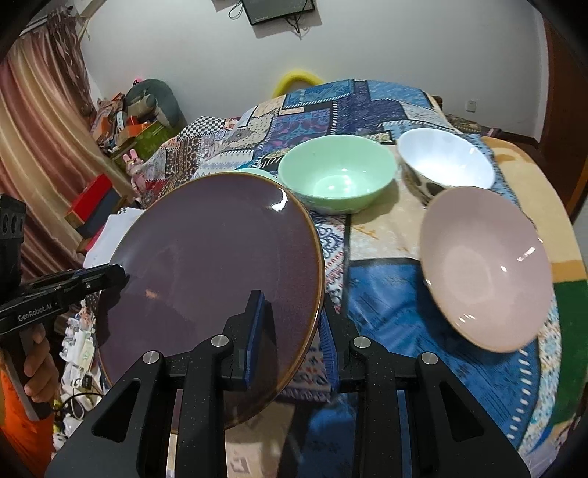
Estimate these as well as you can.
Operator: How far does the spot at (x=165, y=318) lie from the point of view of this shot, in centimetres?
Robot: 14.0cm.
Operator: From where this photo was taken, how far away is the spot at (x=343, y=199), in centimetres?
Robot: 21.7cm.
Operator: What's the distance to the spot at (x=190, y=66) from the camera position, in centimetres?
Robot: 112.4cm.
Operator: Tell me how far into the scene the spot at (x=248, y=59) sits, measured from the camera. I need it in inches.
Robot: 43.2in.
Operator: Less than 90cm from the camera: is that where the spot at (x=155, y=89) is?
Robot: No.
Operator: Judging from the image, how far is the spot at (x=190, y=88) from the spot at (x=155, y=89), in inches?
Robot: 10.8in.
